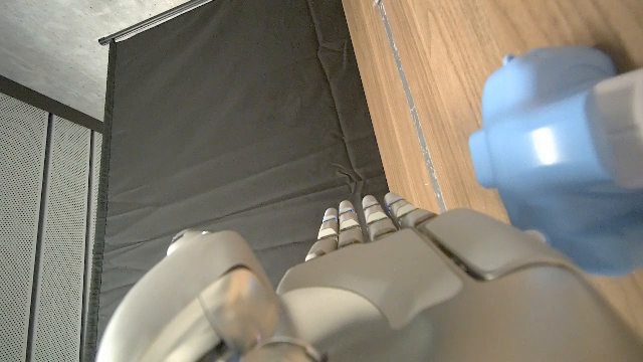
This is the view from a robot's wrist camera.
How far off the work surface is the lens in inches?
It's 5 inches up.

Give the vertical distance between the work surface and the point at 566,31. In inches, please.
It's 0 inches up.

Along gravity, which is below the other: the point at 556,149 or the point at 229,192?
It's the point at 556,149.

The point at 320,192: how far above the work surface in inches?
Its height is 7 inches.

